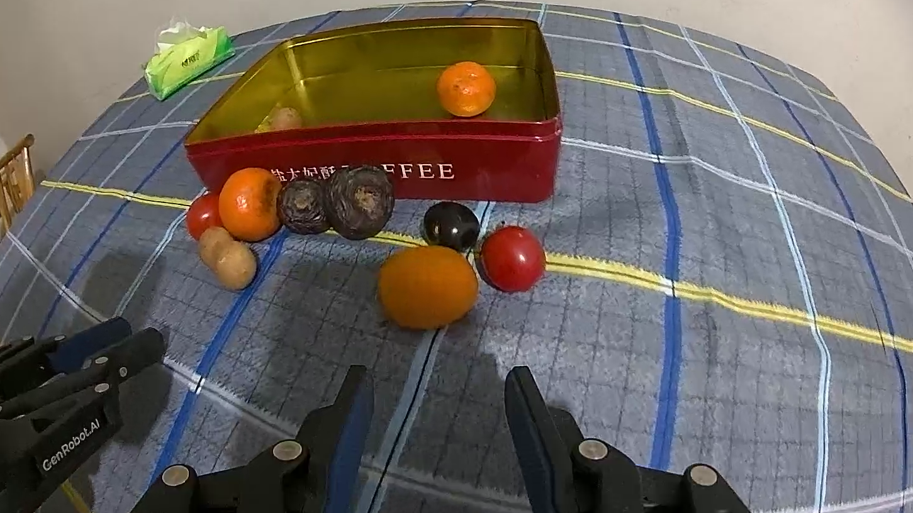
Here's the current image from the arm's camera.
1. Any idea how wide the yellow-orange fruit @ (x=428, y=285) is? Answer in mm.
Roughly 40 mm
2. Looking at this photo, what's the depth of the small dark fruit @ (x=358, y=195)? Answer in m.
Roughly 0.187 m
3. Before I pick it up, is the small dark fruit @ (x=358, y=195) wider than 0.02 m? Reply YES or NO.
YES
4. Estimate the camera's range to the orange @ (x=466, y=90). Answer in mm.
Roughly 236 mm
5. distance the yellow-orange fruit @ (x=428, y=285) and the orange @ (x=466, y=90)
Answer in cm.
Roughly 15.7 cm
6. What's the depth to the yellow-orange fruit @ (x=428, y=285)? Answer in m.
Roughly 0.149 m
